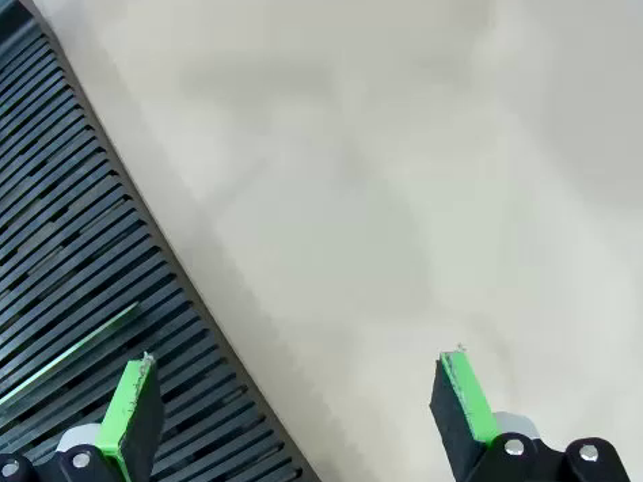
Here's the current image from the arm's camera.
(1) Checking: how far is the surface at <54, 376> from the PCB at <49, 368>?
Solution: 5 mm.
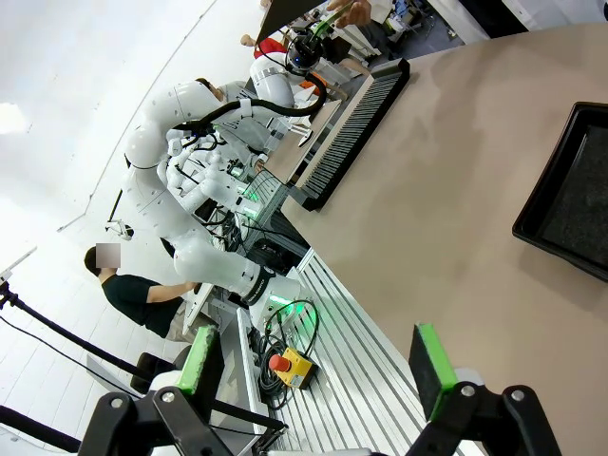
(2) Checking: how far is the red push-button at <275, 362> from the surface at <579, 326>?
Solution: 672 mm.
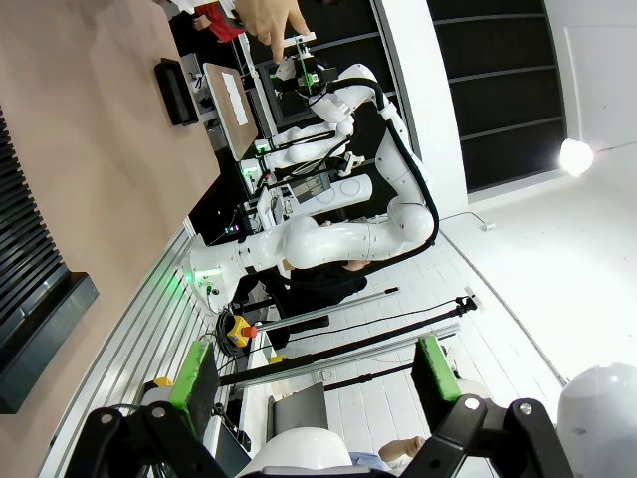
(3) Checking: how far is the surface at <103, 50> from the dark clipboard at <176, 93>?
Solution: 308 mm.
